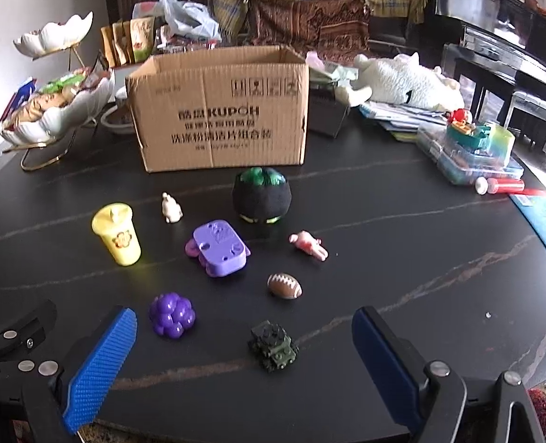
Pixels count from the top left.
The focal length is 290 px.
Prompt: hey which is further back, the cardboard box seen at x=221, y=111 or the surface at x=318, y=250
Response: The cardboard box seen at x=221, y=111.

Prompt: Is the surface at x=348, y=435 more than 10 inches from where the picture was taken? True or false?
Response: False.

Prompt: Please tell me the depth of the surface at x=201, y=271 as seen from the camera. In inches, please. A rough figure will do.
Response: About 11 inches.

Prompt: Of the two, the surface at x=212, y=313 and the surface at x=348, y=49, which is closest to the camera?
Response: The surface at x=212, y=313.

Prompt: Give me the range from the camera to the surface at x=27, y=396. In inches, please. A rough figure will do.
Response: About 2 inches.

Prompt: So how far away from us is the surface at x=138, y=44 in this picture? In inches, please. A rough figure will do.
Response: About 50 inches.

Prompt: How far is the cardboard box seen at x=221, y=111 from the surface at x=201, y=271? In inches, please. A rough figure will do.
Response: About 8 inches.

